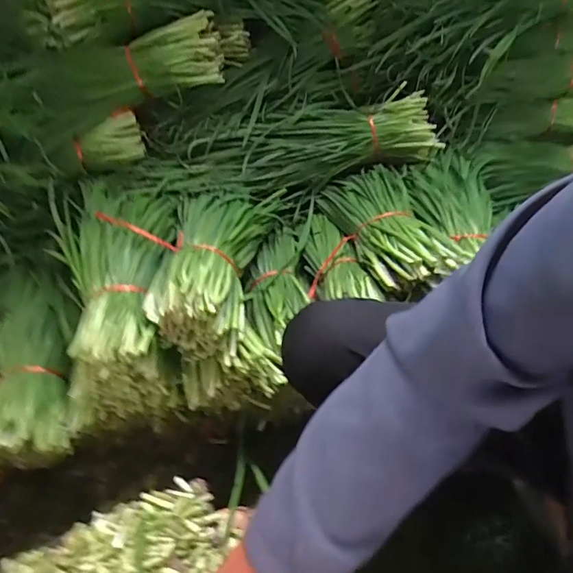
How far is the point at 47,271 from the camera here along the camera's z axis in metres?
0.716

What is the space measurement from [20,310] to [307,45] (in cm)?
64.2

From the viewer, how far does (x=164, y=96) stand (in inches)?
29.12

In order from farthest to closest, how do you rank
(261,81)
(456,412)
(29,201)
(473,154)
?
(473,154)
(261,81)
(29,201)
(456,412)

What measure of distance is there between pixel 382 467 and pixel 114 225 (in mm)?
470

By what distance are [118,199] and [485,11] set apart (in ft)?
2.437

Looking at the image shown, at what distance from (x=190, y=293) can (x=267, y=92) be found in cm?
44.9

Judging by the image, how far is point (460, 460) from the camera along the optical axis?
0.337 m

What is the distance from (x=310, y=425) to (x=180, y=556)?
0.255 metres

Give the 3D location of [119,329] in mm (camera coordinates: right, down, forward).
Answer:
(-191, 49, 515)

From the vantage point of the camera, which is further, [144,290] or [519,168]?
[519,168]

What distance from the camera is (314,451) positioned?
313mm

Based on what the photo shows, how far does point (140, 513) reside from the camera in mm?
493

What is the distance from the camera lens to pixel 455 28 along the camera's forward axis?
0.819 meters

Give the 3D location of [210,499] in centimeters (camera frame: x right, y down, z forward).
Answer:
(-8.6, 24.1, 51.0)

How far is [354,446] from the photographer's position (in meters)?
0.308

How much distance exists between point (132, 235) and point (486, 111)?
2.344ft

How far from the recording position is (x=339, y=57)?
2.637 feet

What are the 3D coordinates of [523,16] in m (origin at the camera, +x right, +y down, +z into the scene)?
(0.474, -0.541, 0.901)

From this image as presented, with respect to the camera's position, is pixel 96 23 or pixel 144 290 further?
pixel 96 23

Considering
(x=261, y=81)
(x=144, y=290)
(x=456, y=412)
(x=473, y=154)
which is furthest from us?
(x=473, y=154)

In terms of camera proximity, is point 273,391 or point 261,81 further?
point 261,81

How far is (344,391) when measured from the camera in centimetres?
33.4
